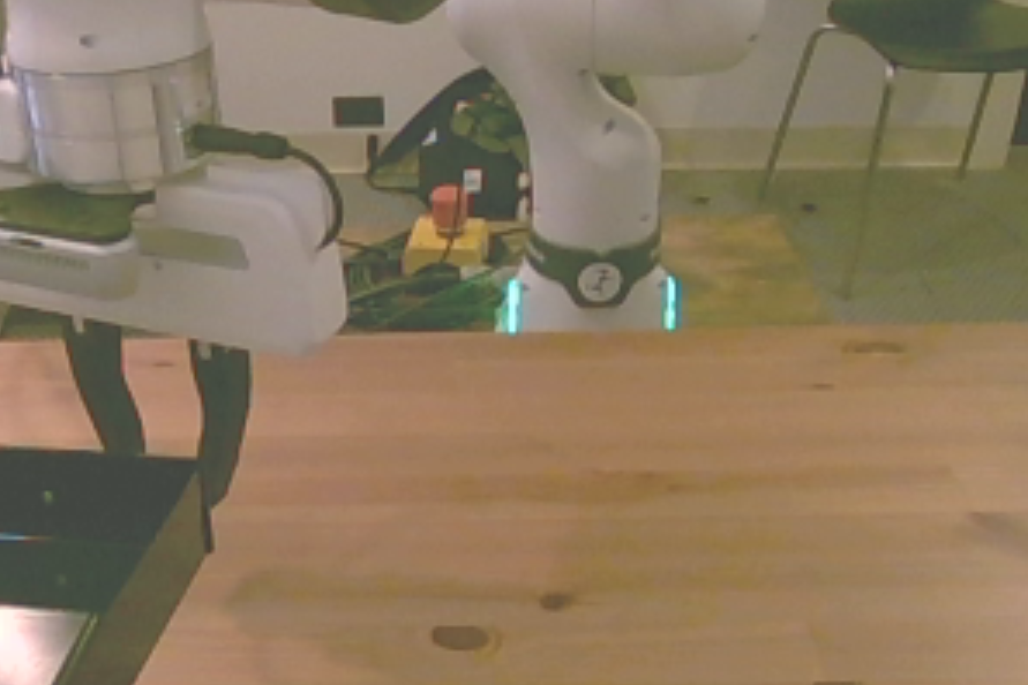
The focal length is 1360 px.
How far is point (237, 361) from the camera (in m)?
0.612
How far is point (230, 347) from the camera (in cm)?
60.9
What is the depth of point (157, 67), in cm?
54.7
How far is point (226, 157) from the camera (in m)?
0.571
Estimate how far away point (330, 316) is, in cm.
58.6
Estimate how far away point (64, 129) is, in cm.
55.2
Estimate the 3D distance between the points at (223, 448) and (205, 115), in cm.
15.6
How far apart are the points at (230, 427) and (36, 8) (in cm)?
20.2
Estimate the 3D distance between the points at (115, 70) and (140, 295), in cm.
10.6
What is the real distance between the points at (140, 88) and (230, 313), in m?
0.102
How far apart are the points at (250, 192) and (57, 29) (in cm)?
9.8
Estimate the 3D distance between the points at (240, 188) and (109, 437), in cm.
17.6
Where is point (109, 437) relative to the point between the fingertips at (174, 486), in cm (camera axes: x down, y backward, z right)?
-2.4, 0.6, -3.2
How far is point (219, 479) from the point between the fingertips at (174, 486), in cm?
4.4
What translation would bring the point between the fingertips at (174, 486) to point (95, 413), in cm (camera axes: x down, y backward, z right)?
-3.6, 1.4, -3.7
